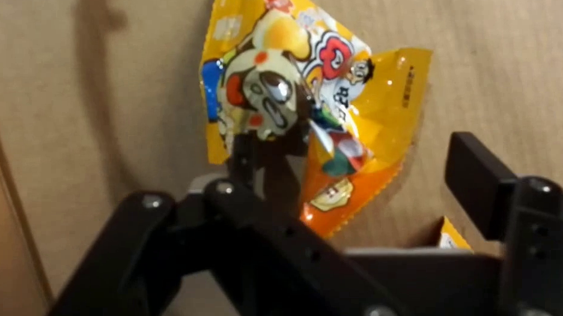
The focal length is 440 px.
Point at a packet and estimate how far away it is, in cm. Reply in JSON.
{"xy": [292, 72], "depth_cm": 14.4}
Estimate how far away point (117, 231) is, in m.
0.10
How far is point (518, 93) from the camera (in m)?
0.21
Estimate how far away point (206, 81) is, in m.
0.17
